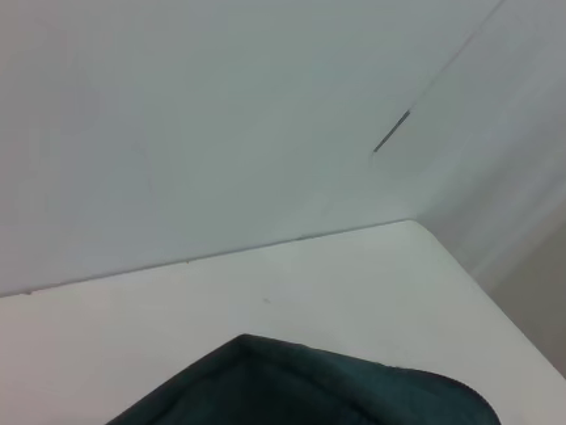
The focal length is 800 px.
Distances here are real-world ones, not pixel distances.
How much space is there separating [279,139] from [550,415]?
0.398m

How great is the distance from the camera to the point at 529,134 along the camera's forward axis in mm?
890

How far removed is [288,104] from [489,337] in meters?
0.387

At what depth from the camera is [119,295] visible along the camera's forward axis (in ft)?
1.621

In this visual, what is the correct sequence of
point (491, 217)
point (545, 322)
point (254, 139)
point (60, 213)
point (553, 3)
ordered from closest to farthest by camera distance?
point (60, 213) → point (254, 139) → point (553, 3) → point (491, 217) → point (545, 322)

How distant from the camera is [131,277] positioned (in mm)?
512

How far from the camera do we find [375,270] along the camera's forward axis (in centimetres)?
71.6

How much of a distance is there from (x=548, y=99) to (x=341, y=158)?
1.105ft

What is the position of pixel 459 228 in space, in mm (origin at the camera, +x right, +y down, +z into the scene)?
(230, 21, 1037)

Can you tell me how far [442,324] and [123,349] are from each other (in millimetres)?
346

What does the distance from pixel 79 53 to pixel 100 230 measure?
14.4 centimetres

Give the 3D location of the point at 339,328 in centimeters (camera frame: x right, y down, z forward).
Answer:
(4.4, 8.9, 61.7)

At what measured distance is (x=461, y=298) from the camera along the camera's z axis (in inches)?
30.79

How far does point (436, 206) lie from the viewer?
873 millimetres

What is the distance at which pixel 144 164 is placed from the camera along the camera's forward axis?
42.5 centimetres

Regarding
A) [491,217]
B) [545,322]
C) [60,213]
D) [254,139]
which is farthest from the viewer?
[545,322]

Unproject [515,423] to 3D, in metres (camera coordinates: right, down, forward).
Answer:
(0.194, 0.176, 0.674)

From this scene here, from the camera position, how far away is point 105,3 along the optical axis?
31.4 centimetres

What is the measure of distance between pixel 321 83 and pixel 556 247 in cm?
133.8

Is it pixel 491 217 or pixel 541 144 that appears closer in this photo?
pixel 541 144

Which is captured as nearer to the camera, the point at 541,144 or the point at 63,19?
the point at 63,19

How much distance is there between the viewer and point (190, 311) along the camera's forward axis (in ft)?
1.718

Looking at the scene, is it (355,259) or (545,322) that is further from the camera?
(545,322)
